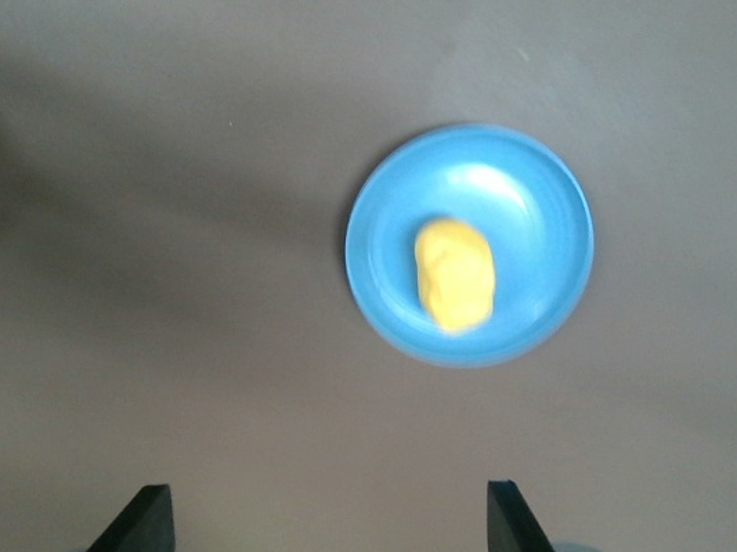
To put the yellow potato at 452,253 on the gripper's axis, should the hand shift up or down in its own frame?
up

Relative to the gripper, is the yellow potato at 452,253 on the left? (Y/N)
N

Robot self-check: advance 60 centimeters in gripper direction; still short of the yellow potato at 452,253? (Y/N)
N

